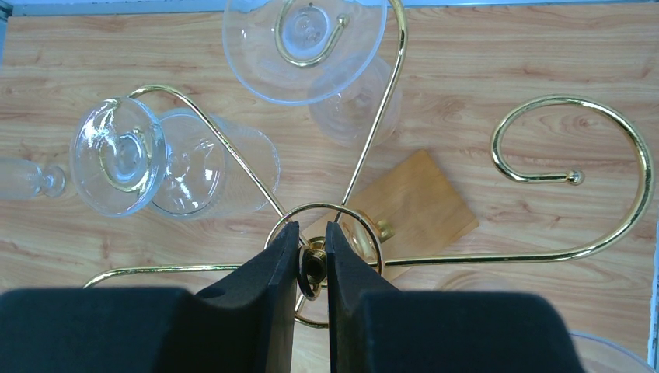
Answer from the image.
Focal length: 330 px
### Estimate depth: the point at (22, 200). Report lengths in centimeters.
~62.2 cm.

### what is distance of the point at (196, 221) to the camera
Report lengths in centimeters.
~53.0 cm.

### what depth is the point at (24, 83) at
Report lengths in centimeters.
~64.4 cm.

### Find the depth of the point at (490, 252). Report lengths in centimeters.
~42.4 cm.

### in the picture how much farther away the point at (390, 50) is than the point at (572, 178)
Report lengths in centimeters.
~7.0 cm.

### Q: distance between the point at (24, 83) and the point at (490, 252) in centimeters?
~87.3 cm.

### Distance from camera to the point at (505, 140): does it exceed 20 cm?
Yes.

